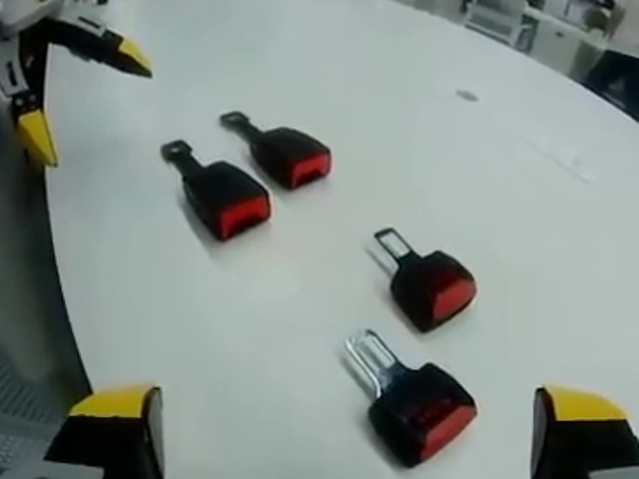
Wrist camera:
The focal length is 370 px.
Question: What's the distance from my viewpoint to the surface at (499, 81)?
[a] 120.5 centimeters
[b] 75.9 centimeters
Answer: [b]

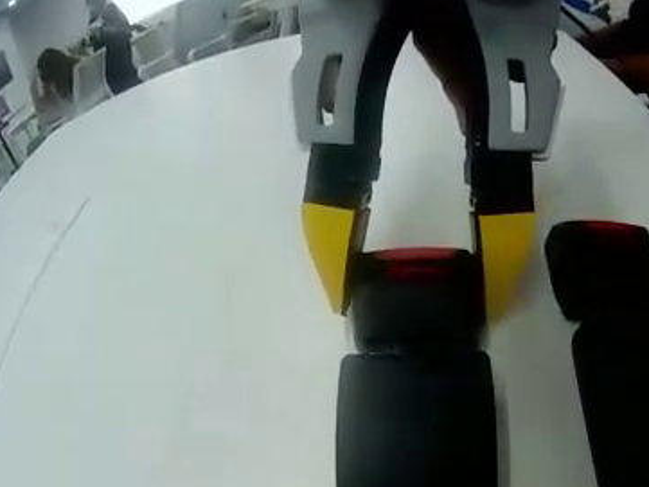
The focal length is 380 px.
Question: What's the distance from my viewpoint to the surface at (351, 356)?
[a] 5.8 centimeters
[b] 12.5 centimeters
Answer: [b]

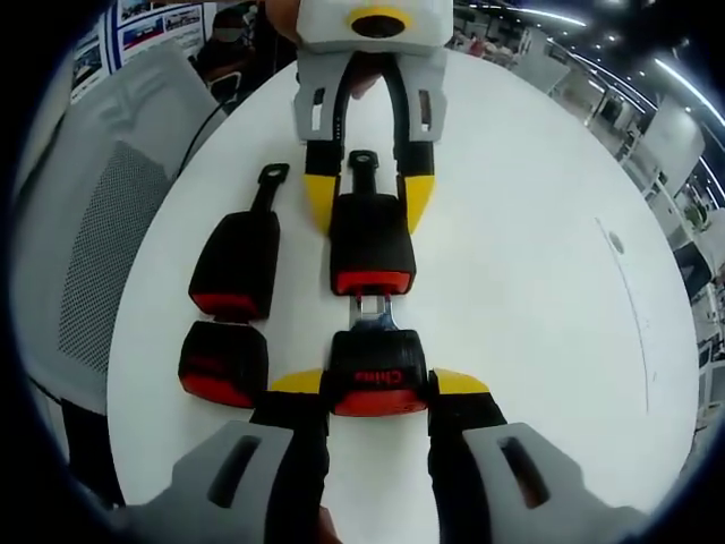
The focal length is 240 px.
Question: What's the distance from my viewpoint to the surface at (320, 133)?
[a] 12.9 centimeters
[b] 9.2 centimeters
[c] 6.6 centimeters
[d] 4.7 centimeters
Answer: [a]

